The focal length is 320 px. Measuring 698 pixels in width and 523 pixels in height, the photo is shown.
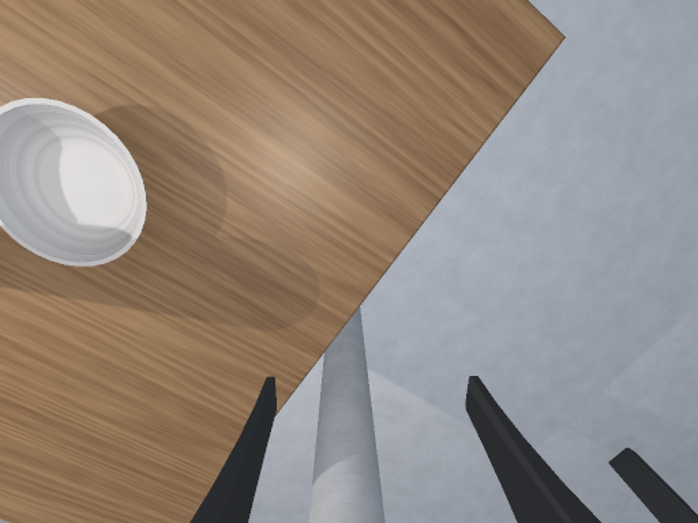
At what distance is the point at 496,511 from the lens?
4.151 ft

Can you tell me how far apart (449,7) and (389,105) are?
0.061 metres

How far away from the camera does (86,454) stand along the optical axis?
0.286m

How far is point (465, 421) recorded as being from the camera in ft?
3.658

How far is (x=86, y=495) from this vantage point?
0.302 m

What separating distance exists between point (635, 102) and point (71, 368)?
119.7 cm

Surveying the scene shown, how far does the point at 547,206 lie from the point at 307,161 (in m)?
0.888

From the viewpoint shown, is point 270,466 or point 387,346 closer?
point 387,346

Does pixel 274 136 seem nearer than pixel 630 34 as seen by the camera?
Yes

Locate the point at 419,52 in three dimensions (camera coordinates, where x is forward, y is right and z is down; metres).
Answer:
(0.191, 0.042, -0.126)

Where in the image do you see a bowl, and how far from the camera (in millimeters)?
[67,184], 207 millimeters

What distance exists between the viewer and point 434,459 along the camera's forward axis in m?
1.170

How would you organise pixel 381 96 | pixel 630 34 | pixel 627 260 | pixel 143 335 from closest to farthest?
pixel 381 96, pixel 143 335, pixel 630 34, pixel 627 260

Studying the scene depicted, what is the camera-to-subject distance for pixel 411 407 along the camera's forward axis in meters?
1.091

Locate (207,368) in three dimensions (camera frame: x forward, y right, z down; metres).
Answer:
(0.259, -0.116, 0.088)

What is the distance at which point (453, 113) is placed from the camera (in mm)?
202

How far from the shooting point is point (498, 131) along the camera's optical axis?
812 mm

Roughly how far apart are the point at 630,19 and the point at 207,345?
1113 millimetres
